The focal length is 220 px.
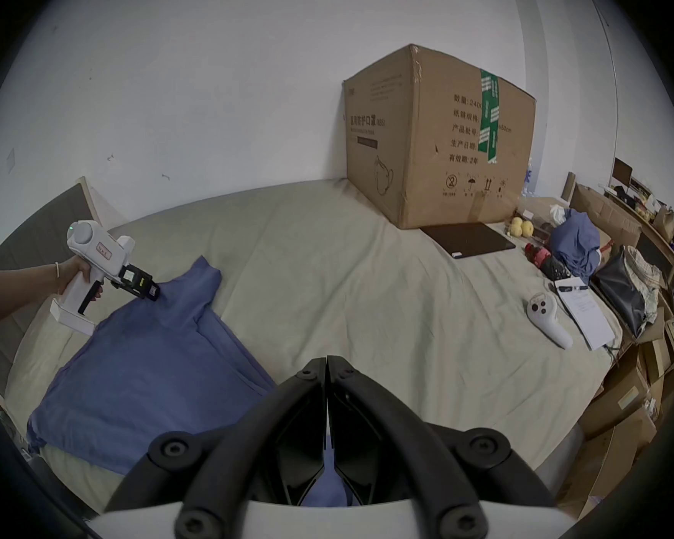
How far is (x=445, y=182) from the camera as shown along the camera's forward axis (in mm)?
522

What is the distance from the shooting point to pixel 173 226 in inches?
26.40

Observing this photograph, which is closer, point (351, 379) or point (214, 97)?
point (351, 379)

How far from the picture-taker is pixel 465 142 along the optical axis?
45.5 cm

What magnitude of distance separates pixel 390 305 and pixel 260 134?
939 mm

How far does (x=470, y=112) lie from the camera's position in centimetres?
40.4

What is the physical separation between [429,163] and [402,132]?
0.106 metres

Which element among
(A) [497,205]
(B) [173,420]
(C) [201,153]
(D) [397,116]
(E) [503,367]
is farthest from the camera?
(C) [201,153]

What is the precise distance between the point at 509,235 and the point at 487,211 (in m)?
0.113

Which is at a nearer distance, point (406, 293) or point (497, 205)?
point (406, 293)

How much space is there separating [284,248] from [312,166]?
0.666 m

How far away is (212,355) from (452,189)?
2.241ft

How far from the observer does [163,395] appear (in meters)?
0.214

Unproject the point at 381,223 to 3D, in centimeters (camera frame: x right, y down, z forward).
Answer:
(13.0, -13.2, 61.4)

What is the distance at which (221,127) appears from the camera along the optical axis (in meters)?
0.760

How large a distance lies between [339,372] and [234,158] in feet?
3.537

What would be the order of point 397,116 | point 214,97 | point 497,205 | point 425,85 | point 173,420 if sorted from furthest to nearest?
point 214,97, point 497,205, point 397,116, point 425,85, point 173,420

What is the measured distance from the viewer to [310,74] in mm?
713

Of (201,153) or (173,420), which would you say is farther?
(201,153)

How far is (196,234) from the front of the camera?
598 millimetres

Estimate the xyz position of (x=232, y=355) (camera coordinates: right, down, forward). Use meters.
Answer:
(-0.153, 0.129, 0.283)

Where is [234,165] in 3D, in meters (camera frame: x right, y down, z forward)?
(-0.488, -0.493, 0.887)

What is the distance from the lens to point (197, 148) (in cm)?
78.0
